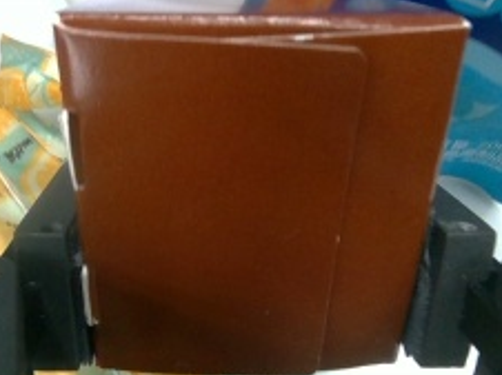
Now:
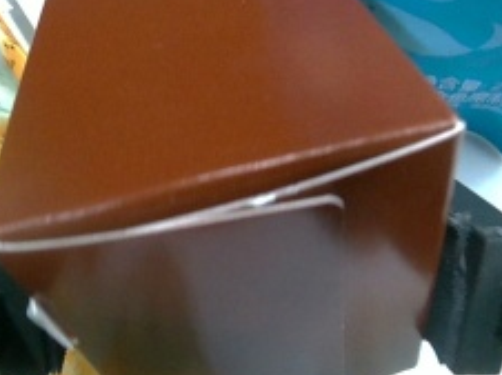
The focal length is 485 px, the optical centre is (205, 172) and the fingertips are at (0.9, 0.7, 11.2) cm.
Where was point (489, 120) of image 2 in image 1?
[479, 171]
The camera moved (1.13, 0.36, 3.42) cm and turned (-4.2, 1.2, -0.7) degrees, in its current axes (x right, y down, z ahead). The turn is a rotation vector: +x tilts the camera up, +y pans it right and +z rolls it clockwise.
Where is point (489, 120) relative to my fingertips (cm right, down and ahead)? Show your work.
Match in image 1: (479, 171)
Lens distortion: small
Without the rotation = (479, 171) rotated by (4.2, -1.2, 0.7) degrees = (467, 139)
Shift in x = 467 − 489 = -22 px
Pixels from centre = 467 − 205 = 262 px
Depth = (focal length × move right − pixels from centre × move ahead) / shift = (485 × 1.13 − 262 × 3.42) / (-22) = (548.05 − 896.04) / (-22) = -347.99 / (-22) = 15.8 cm
Right of the camera = (x − centre x) × depth / focal length = (489 − 205) × 15.8 / 485 = 9.3 cm
Down from the camera = (y − centre y) × depth / focal length = (120 − 172) × 15.8 / 485 = -1.7 cm
From the fingertips = (right, down, depth) − fingertips = (9.3, -1.7, 15.8) − (0.9, 0.7, 11.2) = (8.4, -2.4, 4.6) cm
Between the fingers? no
